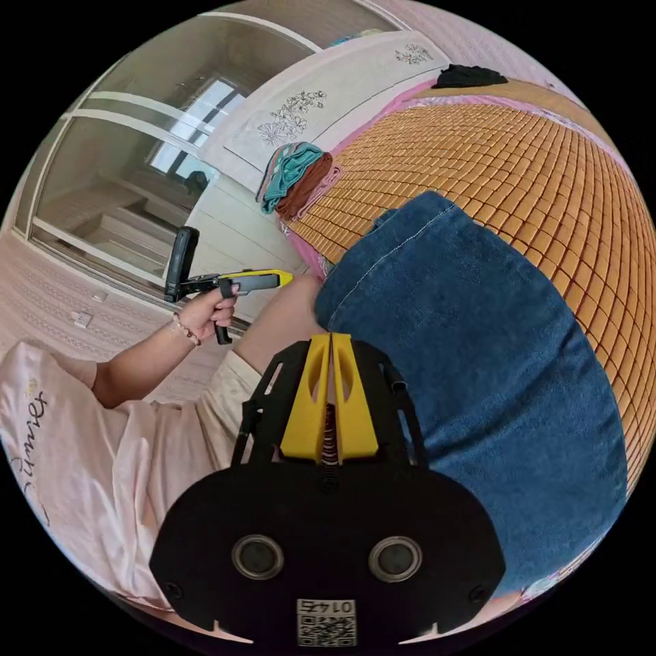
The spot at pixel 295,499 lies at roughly 0.04 m from the camera.
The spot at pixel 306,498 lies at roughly 0.04 m from the camera.
